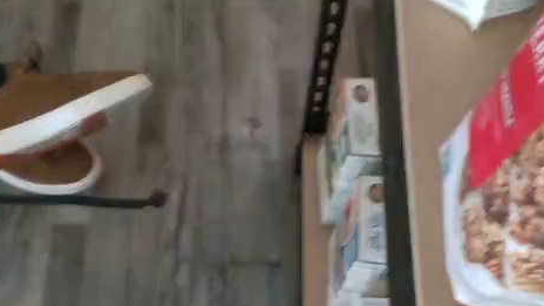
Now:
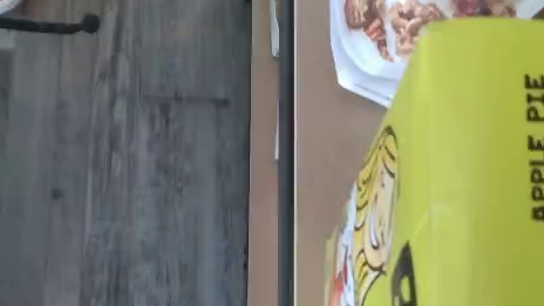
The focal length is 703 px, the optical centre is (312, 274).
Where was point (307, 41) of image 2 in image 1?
[425, 264]
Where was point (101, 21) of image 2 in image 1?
[167, 197]
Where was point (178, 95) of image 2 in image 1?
[235, 260]
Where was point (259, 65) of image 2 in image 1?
[310, 235]
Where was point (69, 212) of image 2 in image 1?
out of view
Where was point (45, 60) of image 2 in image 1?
[115, 232]
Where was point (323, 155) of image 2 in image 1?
out of view
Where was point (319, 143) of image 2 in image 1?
out of view
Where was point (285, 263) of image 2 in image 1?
out of view
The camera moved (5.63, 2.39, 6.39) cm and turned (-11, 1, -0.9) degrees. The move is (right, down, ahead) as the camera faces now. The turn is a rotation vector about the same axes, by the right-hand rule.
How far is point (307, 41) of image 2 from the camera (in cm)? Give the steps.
In image 1: (425, 264)
Lens distortion: small
Without the rotation = (425, 264) rotated by (11, -1, 0.9) degrees = (416, 129)
Parallax in x = 416 - 307 = 109 px
Pixels from centre = 416 - 312 = 104 px
Depth = (focal length × move right - pixels from centre × move ahead) / parallax = (703 × 5.63 - 104 × 6.39) / 109 = (3957.89 - 664.56) / 109 = 3293.33 / 109 = 30.2 cm
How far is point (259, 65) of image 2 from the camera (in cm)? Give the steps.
In image 1: (310, 235)
Lens distortion: small
Without the rotation = (310, 235) rotated by (11, -1, 0.9) degrees = (299, 96)
Parallax in x = 299 - 259 = 40 px
Pixels from centre = 299 - 312 = -13 px
Depth = (focal length × move right - pixels from centre × move ahead) / parallax = (703 × 5.63 - (-13) × 6.39) / 40 = (3957.89 - (-83.07)) / 40 = 4040.96 / 40 = 101.0 cm
